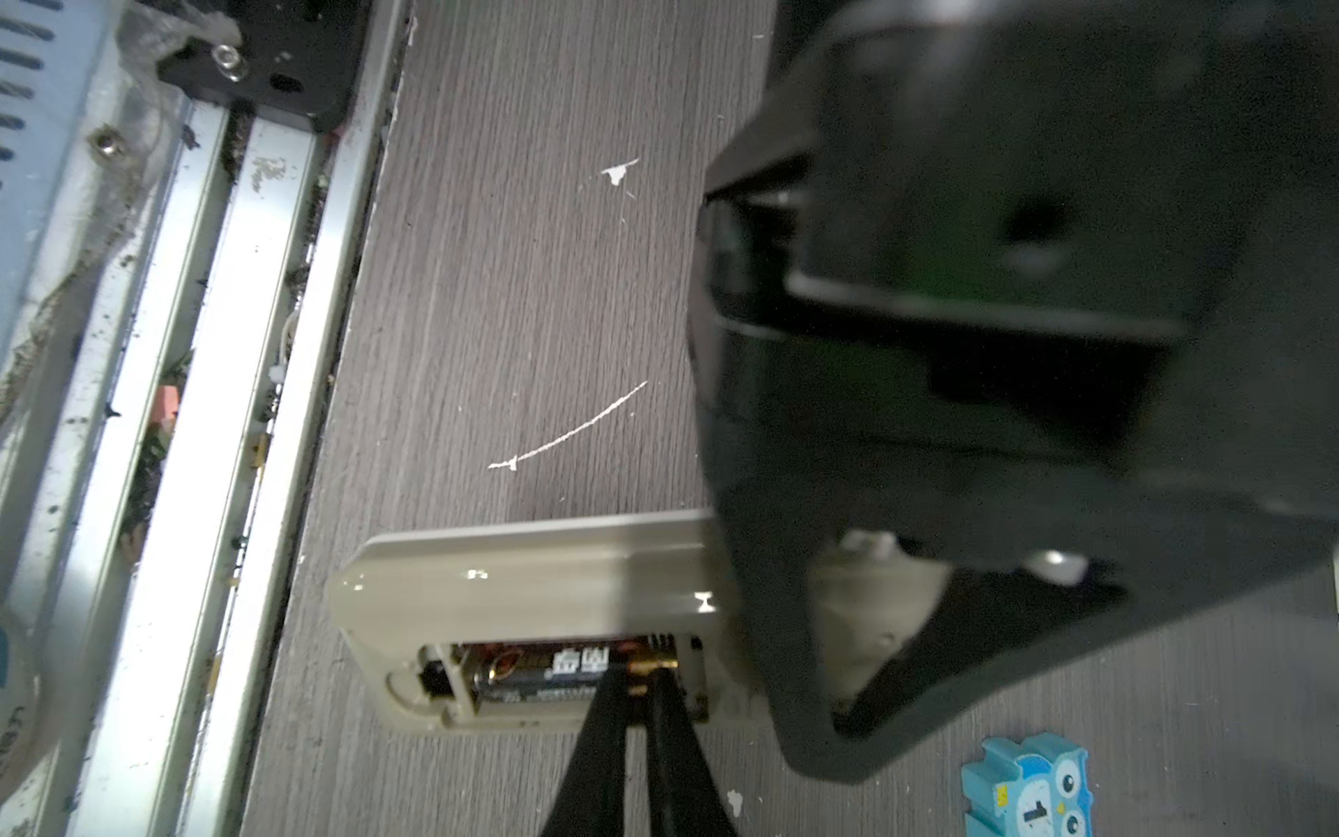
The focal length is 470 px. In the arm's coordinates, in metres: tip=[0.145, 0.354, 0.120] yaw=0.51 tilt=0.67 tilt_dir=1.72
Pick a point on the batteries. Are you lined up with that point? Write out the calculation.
Batteries: pixel (542, 670)
Going straight down, the gripper lands at: (633, 692)
Offset right in the image ≈ -0.017 m
Offset up in the image ≈ 0.003 m
Image right, in the arm's axes = (cos(yaw), sin(yaw)) = (cos(0.51), sin(0.51)) = (0.873, 0.488)
Image up, in the arm's axes = (-sin(yaw), cos(yaw)) = (-0.488, 0.873)
Move = offset right × image right + offset up × image up = -0.017 × (0.873, 0.488) + 0.003 × (-0.488, 0.873) = (-0.016, -0.006) m
Goal = tip + move = (0.145, 0.354) + (-0.016, -0.006) = (0.129, 0.348) m
Length of the move = √((-0.016)² + (-0.006)²) = 0.017 m
Lined up (within 0.02 m)? 0.017 < 0.02, so yes
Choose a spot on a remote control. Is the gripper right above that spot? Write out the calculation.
Remote control: pixel (535, 579)
Going straight down, the gripper lands at: (633, 692)
Offset right in the image ≈ -0.020 m
Offset up in the image ≈ 0.022 m
Image right, in the arm's axes = (cos(yaw), sin(yaw)) = (cos(0.51), sin(0.51)) = (0.873, 0.488)
Image up, in the arm's axes = (-sin(yaw), cos(yaw)) = (-0.488, 0.873)
Move = offset right × image right + offset up × image up = -0.020 × (0.873, 0.488) + 0.022 × (-0.488, 0.873) = (-0.028, 0.009) m
Goal = tip + move = (0.145, 0.354) + (-0.028, 0.009) = (0.117, 0.363) m
Length of the move = √((-0.028)² + 0.009²) = 0.029 m
Lined up (within 0.02 m)? 0.029 ≥ 0.02, so no
